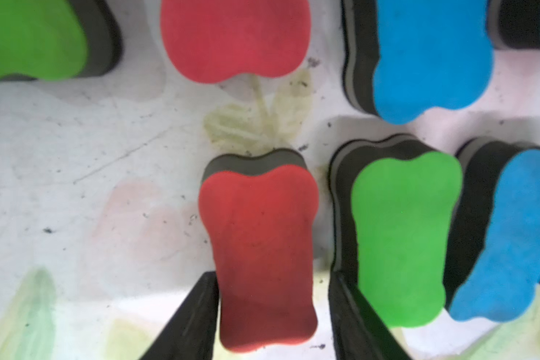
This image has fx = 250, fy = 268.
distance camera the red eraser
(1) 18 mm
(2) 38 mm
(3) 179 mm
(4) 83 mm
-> 4
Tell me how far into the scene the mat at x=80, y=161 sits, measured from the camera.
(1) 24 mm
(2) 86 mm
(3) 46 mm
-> 2
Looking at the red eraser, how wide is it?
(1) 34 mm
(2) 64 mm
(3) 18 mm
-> 1
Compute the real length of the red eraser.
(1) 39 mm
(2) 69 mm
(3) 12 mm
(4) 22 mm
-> 2
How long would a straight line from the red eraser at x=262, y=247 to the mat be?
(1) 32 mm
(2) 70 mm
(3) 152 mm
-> 2
